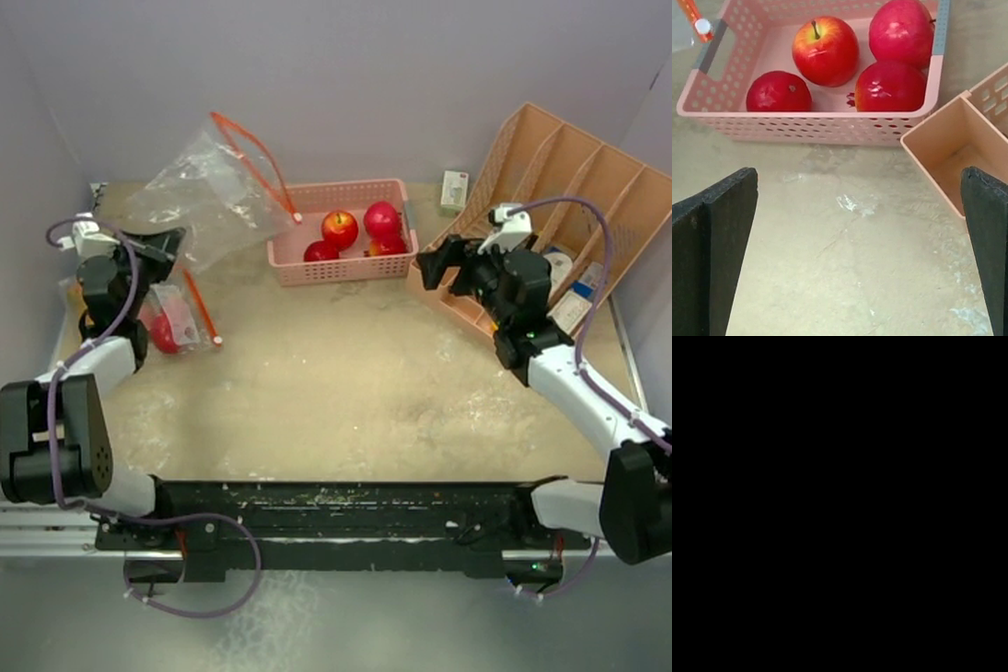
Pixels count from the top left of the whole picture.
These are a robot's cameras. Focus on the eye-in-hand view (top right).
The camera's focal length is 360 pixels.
* **the pink perforated basket at (829, 127) distance from fingertips (centimeters):** 22.1
